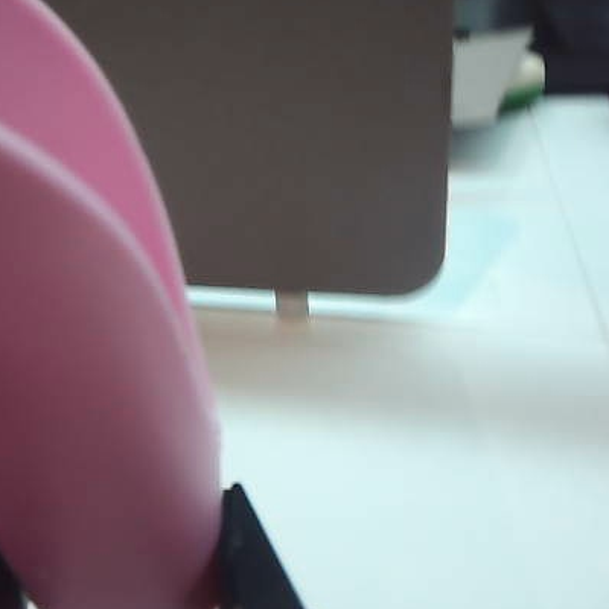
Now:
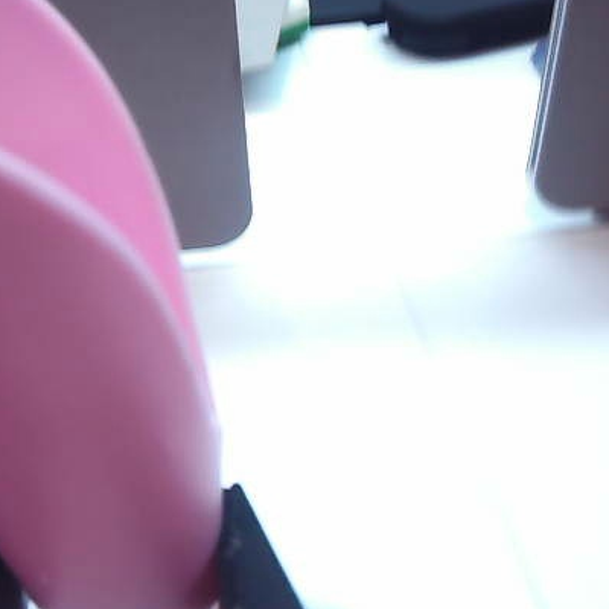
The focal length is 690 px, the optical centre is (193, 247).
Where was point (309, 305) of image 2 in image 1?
[498, 380]
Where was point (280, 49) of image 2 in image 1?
[504, 112]
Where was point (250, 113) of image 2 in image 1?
[458, 174]
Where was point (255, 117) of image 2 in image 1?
[463, 179]
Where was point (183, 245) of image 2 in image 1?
[356, 290]
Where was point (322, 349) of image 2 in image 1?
[507, 432]
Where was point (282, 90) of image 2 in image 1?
[499, 155]
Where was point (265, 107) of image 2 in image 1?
[478, 170]
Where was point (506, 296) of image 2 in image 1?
out of view
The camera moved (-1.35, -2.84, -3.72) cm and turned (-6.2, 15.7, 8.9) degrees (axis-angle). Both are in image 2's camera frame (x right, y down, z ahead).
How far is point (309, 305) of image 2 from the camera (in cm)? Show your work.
In image 1: (498, 380)
Lens distortion: small
Without the rotation = (498, 380) rotated by (6.2, -15.7, -8.9) degrees = (300, 266)
Disparity in y = 266 - 305 = -39 px
Pixels from centre = 266 - 247 = 19 px
Depth = (focal length * move down - pixels from centre * move ahead) / disparity = (690 * (-2.84) - 19 * (-3.72)) / (-39) = (-1959.6 - (-70.68)) / (-39) = -1888.92 / (-39) = 48.4 cm
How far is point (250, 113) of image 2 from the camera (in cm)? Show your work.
In image 1: (458, 174)
Lens distortion: small
Without the rotation = (458, 174) rotated by (6.2, -15.7, -8.9) degrees = (241, 80)
Disparity in y = 80 - 113 = -33 px
Pixels from centre = 80 - 247 = -167 px
Depth = (focal length * move down - pixels from centre * move ahead) / disparity = (690 * (-2.84) - (-167) * (-3.72)) / (-33) = (-1959.6 - 621.24) / (-33) = -2580.84 / (-33) = 78.2 cm
